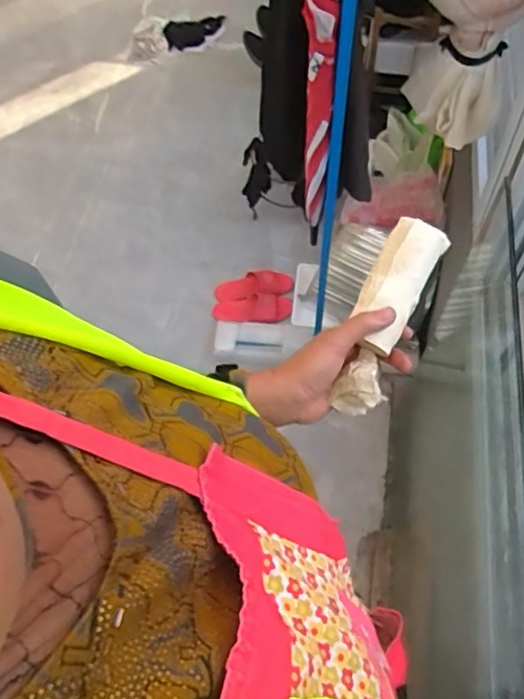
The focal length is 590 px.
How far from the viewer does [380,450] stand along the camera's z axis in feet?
5.512

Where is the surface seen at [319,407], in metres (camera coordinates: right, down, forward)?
(0.056, 0.056, 0.558)

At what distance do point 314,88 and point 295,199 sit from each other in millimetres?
962

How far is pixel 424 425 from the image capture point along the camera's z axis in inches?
65.42

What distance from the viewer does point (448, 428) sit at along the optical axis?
1.618m

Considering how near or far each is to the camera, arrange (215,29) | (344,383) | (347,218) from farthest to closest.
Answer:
(215,29)
(347,218)
(344,383)

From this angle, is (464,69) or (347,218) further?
(347,218)

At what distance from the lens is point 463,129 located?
1016 millimetres

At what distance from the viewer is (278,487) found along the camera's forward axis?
0.345 meters

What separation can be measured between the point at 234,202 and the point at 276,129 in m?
0.407

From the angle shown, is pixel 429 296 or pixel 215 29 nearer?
pixel 429 296

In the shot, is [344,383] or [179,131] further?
[179,131]

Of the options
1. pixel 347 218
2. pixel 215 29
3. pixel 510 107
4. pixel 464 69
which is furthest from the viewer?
pixel 215 29

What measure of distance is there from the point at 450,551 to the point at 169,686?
4.667ft

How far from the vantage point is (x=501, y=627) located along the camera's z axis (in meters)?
0.822

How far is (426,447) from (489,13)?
109.7cm

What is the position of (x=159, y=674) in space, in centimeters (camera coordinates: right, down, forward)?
(-3.6, 11.6, 20.9)

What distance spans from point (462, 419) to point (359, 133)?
0.827m

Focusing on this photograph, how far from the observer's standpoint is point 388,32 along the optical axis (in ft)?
5.927

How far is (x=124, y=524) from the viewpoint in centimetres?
22.3

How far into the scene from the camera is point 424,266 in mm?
546

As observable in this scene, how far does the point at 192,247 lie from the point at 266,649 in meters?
1.997

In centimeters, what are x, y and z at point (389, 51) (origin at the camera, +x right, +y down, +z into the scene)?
(39.7, -92.3, 182.0)
